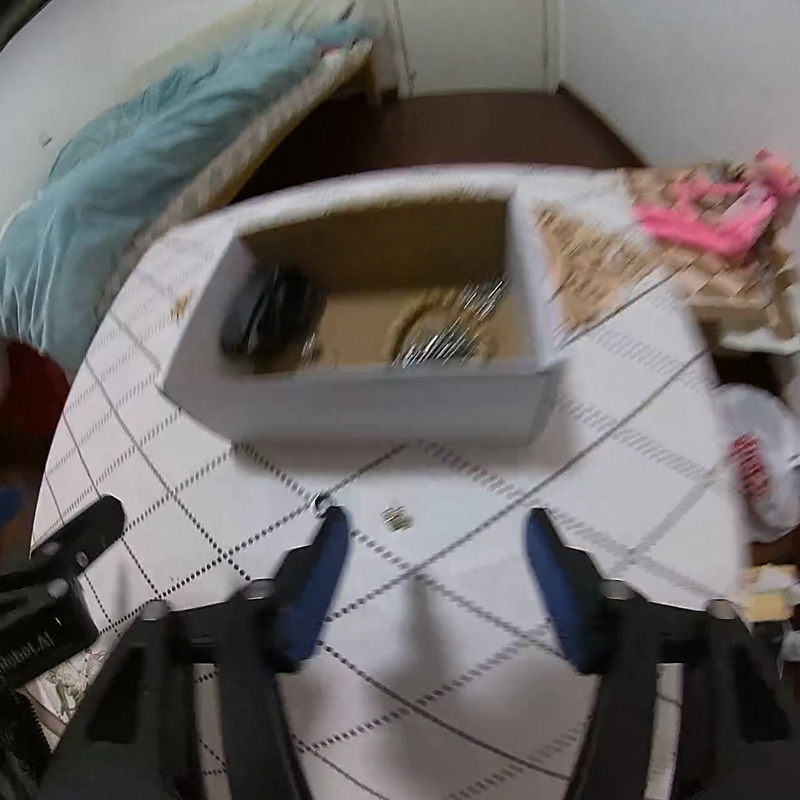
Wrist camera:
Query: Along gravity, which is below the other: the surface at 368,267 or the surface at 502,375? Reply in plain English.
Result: The surface at 368,267 is lower.
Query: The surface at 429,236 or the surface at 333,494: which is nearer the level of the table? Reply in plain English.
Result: It's the surface at 333,494.
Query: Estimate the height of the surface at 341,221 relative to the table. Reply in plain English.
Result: It's 6.0cm up.
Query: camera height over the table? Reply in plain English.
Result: It's 18.1cm up.
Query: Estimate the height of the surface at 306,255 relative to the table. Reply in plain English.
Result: It's 3.9cm up.
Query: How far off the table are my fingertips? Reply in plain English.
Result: I'd estimate 5.0cm.
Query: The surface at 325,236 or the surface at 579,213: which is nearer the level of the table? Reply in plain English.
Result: The surface at 579,213 is lower.
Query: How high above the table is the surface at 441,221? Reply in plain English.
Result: Its height is 5.2cm.
